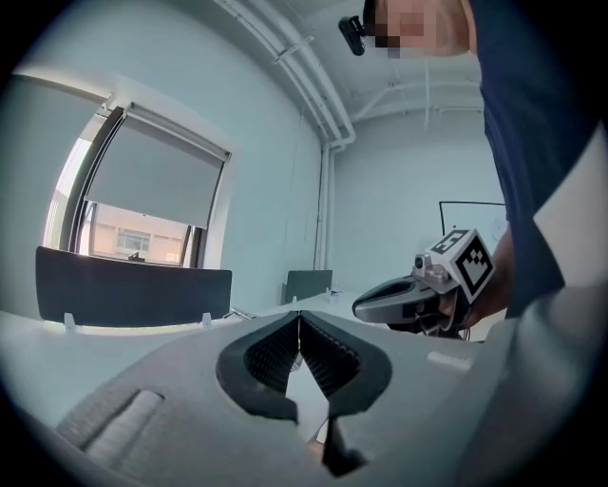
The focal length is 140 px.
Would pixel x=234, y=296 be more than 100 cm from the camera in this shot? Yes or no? No
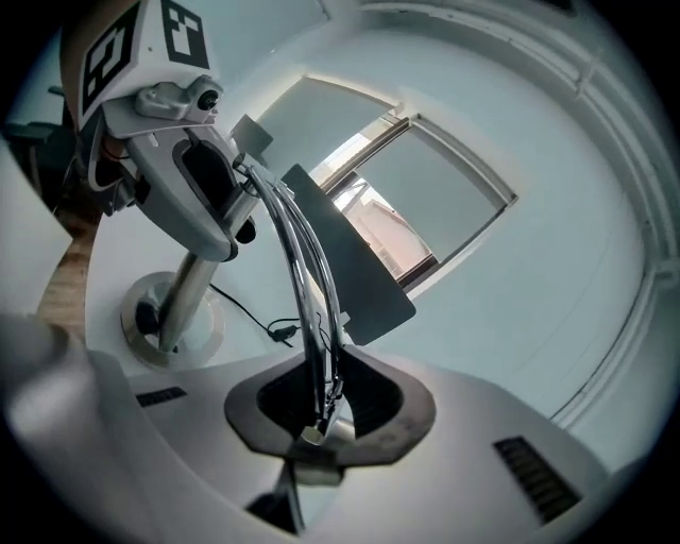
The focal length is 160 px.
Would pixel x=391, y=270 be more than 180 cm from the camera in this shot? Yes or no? No
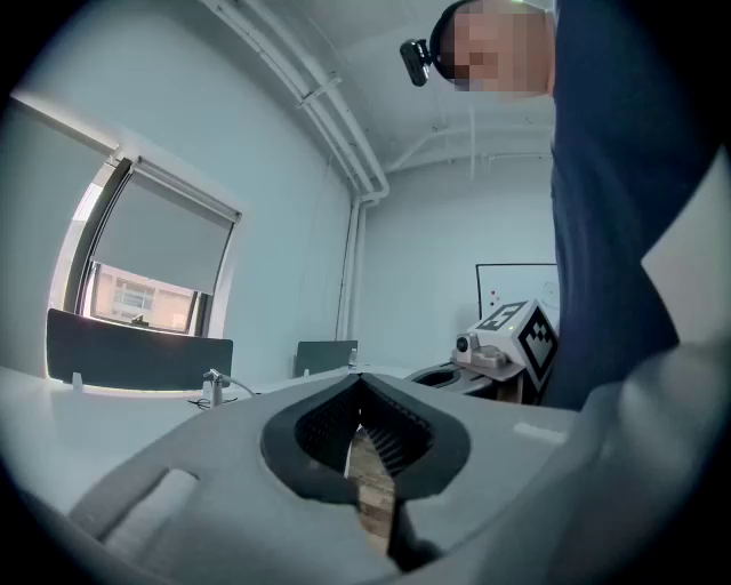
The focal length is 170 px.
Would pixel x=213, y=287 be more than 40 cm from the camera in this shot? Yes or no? Yes
